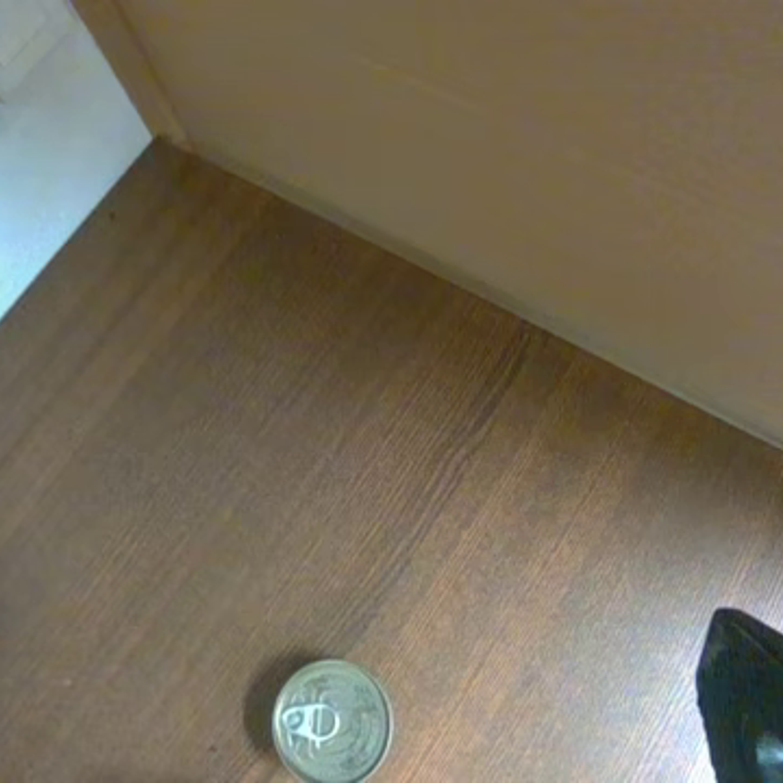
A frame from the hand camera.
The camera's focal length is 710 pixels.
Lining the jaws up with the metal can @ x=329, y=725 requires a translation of 0.3 inches to the left and 12.0 inches down.
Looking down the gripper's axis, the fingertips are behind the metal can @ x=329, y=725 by 9.6 inches.
